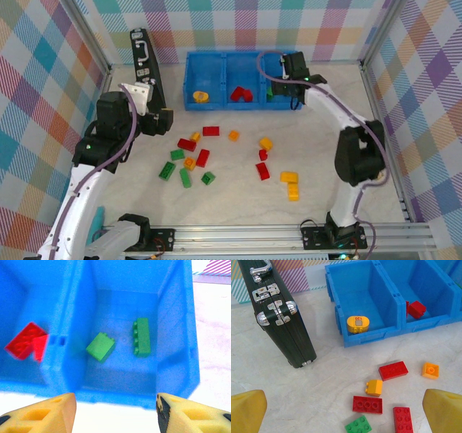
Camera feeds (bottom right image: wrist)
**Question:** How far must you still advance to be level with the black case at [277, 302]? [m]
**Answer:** 0.177 m.

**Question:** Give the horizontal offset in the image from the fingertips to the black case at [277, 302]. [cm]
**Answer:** Left by 10.3 cm.

